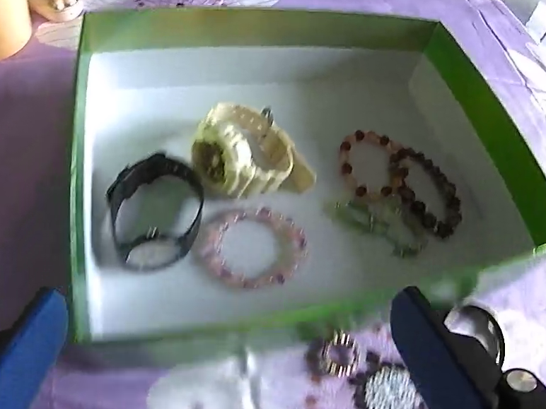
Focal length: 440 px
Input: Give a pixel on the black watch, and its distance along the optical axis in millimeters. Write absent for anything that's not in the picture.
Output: (153,210), 260 millimeters
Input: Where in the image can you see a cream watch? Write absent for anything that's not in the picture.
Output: (243,150)
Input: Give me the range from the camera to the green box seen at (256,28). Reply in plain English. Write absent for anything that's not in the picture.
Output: As far as I can tell, the green box seen at (256,28) is 293 millimeters from the camera.
